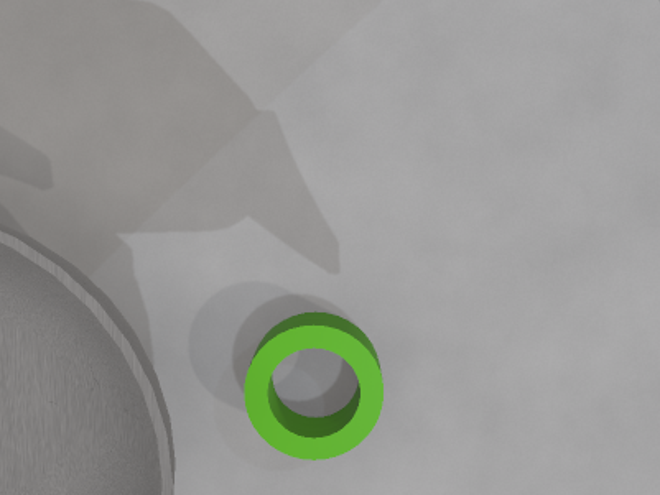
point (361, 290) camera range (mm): 273
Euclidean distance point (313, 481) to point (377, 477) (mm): 24
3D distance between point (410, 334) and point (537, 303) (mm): 48
